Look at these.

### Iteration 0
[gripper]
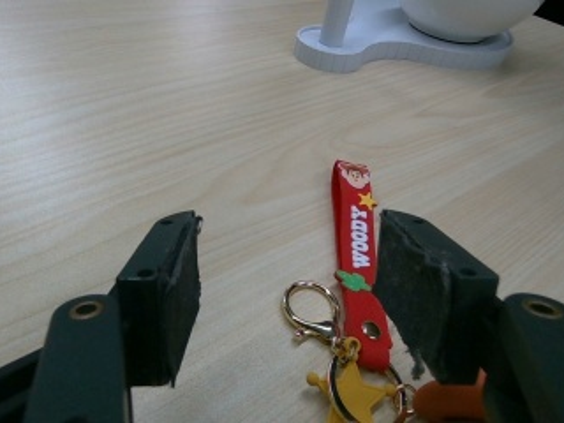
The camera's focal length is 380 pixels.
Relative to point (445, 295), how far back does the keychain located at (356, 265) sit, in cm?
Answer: 9.4 cm

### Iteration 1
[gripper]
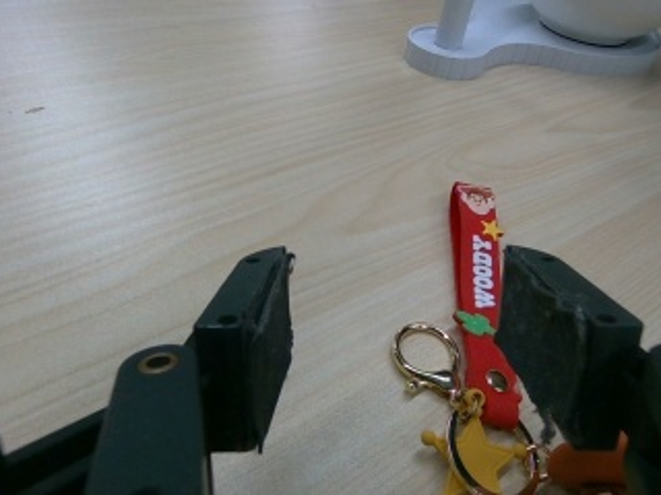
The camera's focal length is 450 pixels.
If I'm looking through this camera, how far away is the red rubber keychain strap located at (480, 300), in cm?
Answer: 16.2 cm
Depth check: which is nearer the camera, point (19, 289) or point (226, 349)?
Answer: point (226, 349)

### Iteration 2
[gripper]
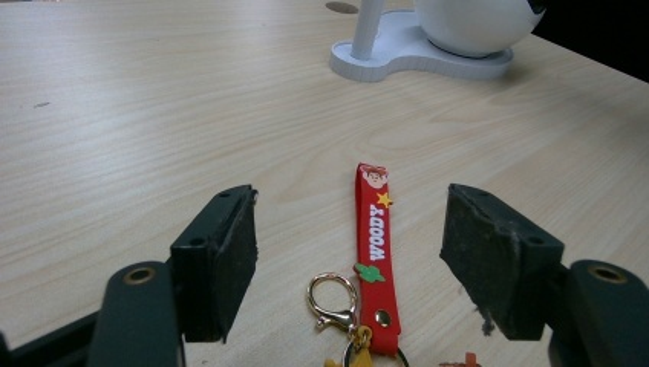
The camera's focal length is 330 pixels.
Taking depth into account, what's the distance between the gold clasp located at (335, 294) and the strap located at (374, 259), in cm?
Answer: 2.6 cm

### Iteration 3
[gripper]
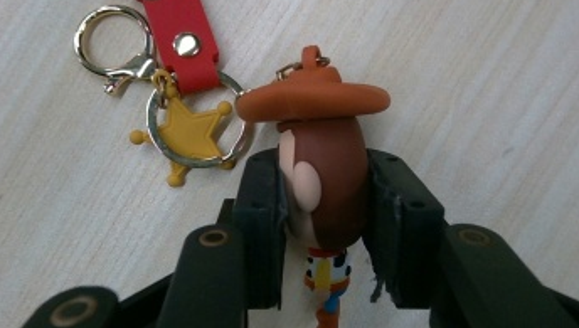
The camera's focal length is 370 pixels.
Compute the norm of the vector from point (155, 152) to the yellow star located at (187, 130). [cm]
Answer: 1.5 cm
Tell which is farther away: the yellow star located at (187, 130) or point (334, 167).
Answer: the yellow star located at (187, 130)
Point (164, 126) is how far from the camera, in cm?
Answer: 10.3 cm
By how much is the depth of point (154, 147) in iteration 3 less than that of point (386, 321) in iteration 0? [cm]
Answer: 3.8 cm

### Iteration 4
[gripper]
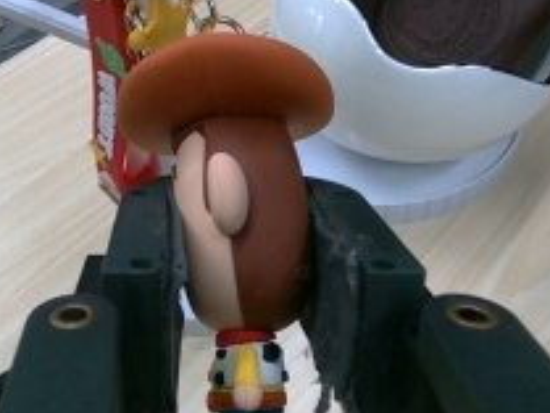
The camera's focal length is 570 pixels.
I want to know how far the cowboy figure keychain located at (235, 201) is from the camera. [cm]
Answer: 8.9 cm
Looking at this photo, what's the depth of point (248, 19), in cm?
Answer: 40.9 cm
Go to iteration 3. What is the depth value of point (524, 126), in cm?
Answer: 11.3 cm
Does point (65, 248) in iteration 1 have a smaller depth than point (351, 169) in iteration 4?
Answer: yes

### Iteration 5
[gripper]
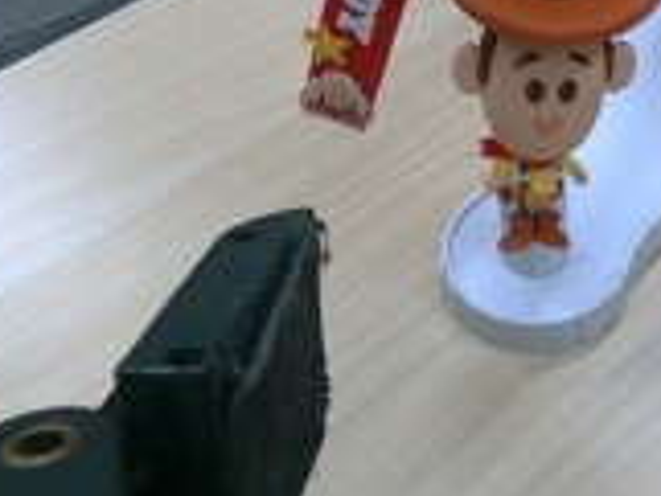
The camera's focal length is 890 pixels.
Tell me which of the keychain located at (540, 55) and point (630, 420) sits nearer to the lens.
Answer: the keychain located at (540, 55)
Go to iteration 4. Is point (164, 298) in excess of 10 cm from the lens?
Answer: no
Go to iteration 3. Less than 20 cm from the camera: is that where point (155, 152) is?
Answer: yes
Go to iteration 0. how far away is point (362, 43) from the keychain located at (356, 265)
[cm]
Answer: 22.8 cm
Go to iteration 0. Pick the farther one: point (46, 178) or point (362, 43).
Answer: point (362, 43)
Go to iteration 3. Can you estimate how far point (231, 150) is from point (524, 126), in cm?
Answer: 9.1 cm
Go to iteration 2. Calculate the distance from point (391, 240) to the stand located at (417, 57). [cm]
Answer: 23.0 cm
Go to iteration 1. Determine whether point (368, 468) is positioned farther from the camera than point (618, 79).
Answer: no
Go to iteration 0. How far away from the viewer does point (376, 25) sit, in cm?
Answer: 35.5 cm
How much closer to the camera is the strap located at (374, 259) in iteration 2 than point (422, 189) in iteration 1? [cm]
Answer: 5.0 cm
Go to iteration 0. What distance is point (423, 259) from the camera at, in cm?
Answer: 8.0 cm
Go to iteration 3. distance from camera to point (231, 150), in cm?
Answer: 10.7 cm
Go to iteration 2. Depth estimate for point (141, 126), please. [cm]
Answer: 21.8 cm
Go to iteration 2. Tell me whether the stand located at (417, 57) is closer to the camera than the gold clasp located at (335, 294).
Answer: no
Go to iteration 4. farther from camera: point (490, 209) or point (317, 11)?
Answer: point (490, 209)
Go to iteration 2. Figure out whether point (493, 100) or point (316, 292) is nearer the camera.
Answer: point (316, 292)
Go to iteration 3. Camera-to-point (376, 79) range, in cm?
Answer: 11.3 cm
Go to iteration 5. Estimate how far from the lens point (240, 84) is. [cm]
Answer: 36.6 cm
